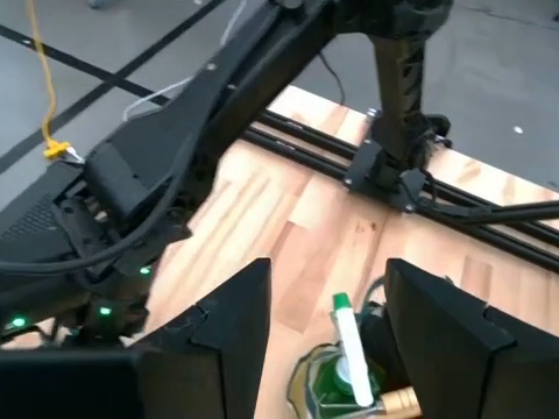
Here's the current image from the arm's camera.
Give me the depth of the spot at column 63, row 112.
Approx. 1.82m.
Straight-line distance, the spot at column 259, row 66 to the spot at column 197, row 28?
Approx. 2.39m.
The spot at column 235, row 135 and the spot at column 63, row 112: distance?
Approx. 1.89m.
